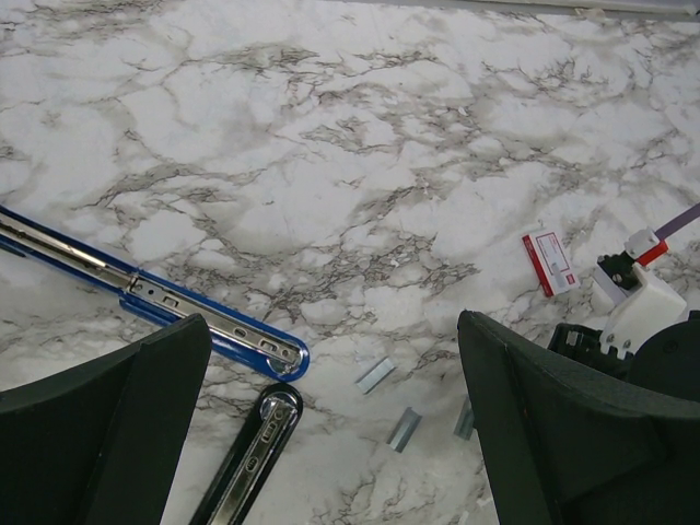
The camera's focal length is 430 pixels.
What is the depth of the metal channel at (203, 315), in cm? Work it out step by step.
True span ~ 13.5 cm
Edge pixels: (133, 282), (299, 360)
Span in pixels = sqrt((299 - 133)**2 + (360 - 282)**2) = 183 px
Depth = focal length * true span / span in pixels = 430 * 13.5 / 183 = 31.7 cm
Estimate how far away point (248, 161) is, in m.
0.39
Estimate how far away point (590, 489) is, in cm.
7.0
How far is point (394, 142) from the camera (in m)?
0.44
